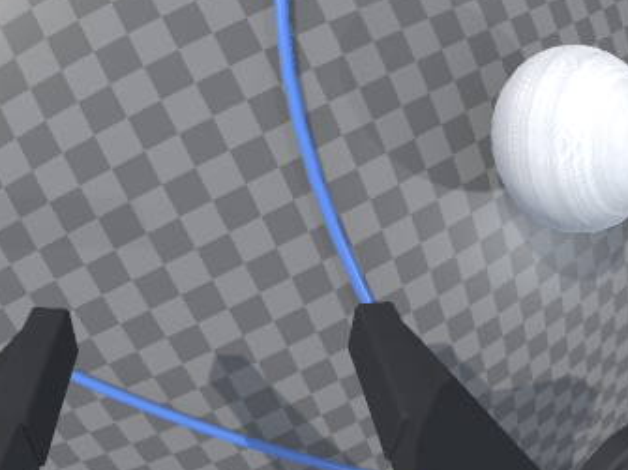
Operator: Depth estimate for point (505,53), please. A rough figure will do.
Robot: around 18 cm
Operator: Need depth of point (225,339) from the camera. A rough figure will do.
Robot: around 17 cm
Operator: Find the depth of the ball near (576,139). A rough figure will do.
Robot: around 13 cm
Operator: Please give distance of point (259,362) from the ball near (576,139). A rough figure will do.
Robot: around 14 cm
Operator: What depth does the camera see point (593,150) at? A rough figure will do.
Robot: around 13 cm
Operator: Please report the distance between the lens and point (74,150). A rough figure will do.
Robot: around 14 cm
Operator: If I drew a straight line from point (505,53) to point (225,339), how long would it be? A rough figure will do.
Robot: around 16 cm
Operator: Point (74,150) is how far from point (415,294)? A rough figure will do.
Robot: around 14 cm
